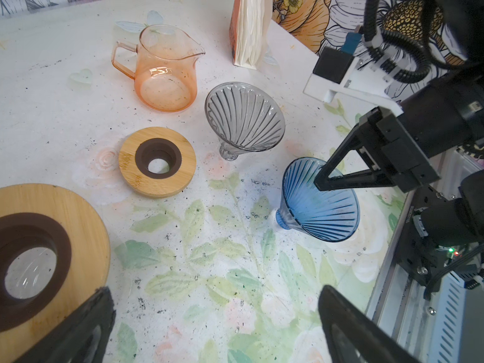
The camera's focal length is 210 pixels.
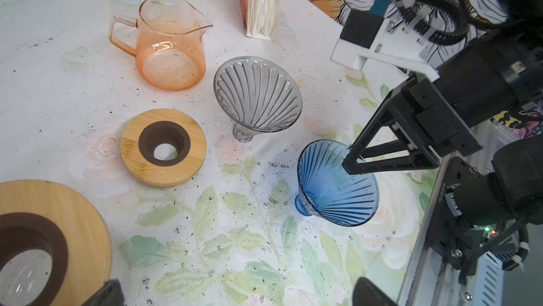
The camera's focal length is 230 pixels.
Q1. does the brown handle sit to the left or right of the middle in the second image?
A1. left

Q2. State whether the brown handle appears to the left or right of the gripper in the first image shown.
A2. left

